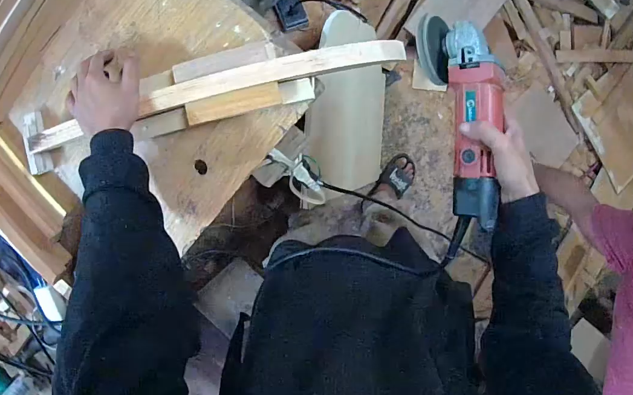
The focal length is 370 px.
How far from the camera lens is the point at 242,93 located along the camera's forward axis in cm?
40.8

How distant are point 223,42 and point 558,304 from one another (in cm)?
50.5

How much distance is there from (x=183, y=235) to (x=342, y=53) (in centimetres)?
31.1

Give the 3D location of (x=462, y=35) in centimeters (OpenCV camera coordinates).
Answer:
(17.6, -19.4, 39.2)

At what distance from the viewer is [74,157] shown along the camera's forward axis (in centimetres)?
45.8

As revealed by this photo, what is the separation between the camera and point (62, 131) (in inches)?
16.45

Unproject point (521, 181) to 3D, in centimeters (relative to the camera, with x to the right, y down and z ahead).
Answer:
(22.4, -1.6, 36.3)

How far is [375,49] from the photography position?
0.40 metres

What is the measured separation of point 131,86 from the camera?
1.253 feet

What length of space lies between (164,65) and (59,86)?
0.599 feet

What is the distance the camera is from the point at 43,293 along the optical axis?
45.1cm

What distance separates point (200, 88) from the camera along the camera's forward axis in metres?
0.40

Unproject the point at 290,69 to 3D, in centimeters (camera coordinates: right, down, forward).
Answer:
(-2.9, -14.2, 39.4)

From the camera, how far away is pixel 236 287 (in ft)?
3.23

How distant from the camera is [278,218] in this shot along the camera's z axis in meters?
1.25
